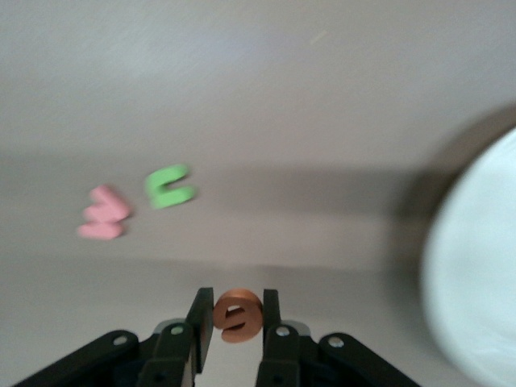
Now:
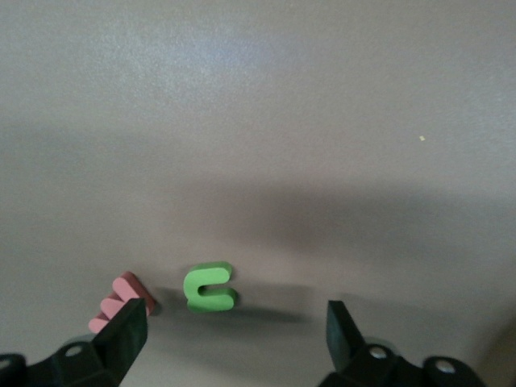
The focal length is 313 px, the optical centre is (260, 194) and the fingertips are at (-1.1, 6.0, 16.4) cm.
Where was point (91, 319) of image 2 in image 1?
[79, 226]
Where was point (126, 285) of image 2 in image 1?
[106, 193]
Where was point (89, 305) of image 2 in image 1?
[75, 214]
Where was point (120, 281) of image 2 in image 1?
[100, 191]
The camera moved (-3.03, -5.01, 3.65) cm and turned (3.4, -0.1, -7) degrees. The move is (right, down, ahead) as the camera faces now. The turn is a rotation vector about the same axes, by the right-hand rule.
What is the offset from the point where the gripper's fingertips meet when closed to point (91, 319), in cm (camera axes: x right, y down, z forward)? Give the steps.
Match in image 1: (79, 226)
Lens distortion: small
Without the rotation = (79, 226) rotated by (-3.4, 0.1, 7) degrees = (75, 222)
Shift in y = 222 − 319 = -97 px
Pixels from centre = 222 − 194 = 28 px
Depth = (focal length × move down − pixels from centre × move ahead) ÷ shift = (313 × (-5.01) − 28 × 3.65) ÷ (-97) = (-1568.13 − 102.2) ÷ (-97) = -1670.33 ÷ (-97) = 17.2 cm
Right of the camera ≈ -9.4 cm
Down from the camera ≈ 7.0 cm
From the fingertips = (right, down, depth) − fingertips = (-9.4, 7.0, 17.2) − (-1.1, 6.0, 16.4) = (-8.3, 1.0, 0.8) cm
Would the fingertips close on that exact spot? no
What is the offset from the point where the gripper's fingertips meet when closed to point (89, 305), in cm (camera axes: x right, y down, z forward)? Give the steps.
Match in image 1: (75, 214)
Lens distortion: small
Without the rotation = (75, 214) rotated by (-3.4, 0.1, 7) degrees = (73, 210)
Shift in y = 210 − 305 = -95 px
Pixels from centre = 210 − 194 = 16 px
Depth = (focal length × move down − pixels from centre × move ahead) ÷ shift = (313 × (-5.01) − 16 × 3.65) ÷ (-95) = (-1568.13 − 58.4) ÷ (-95) = -1626.53 ÷ (-95) = 17.1 cm
Right of the camera = (x − centre x) × depth ÷ focal length = (89 − 260) × 17.1 ÷ 313 = -9.3 cm
Down from the camera = (y − centre y) × depth ÷ focal length = (305 − 194) × 17.1 ÷ 313 = 6.1 cm
From the fingertips = (right, down, depth) − fingertips = (-9.3, 6.1, 17.1) − (-1.1, 6.0, 16.4) = (-8.2, 0.1, 0.7) cm
Would the fingertips close on that exact spot? no
